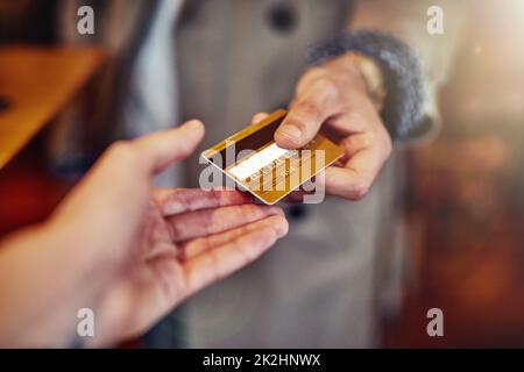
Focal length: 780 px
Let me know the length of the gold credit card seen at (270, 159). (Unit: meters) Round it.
Roughly 0.09 meters.
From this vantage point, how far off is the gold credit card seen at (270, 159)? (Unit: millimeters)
I'd estimate 503 millimeters.
